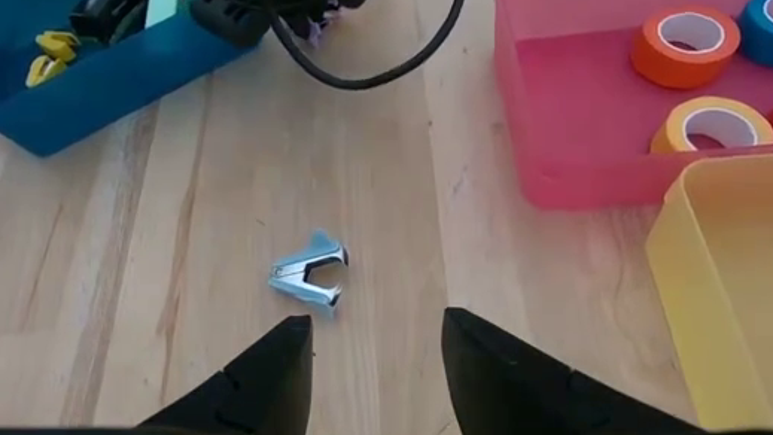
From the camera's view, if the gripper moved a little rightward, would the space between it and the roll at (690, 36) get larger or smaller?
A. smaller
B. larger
A.
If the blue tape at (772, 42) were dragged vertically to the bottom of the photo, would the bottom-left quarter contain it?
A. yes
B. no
B.
